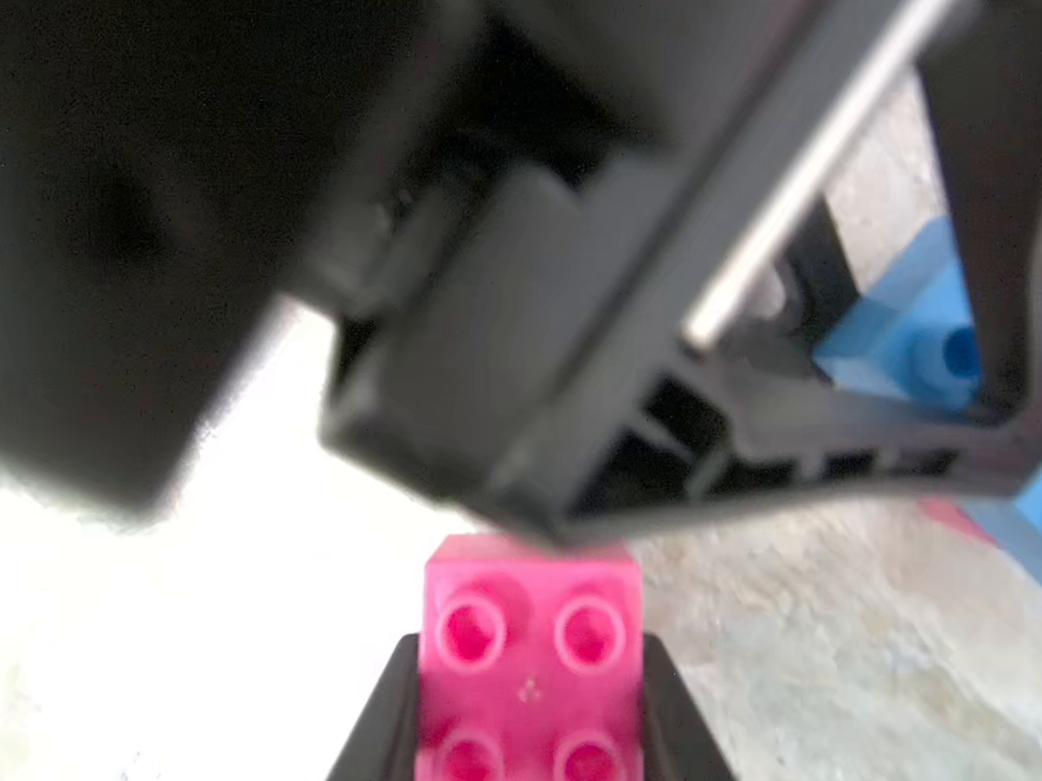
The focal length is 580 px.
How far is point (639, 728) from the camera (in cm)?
8.4
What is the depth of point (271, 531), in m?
0.12
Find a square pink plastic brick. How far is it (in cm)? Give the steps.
Pixel: (531, 638)
Opposite edges: (420, 673), (641, 675)
Size in the image = √((641 − 420)² + (675 − 673)²) = 221 px
True size ≈ 3.2 cm
Distance = focal length × true size / size in the image = 580 × 3.2 / 221 = 8.4 cm
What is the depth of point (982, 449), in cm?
7.0
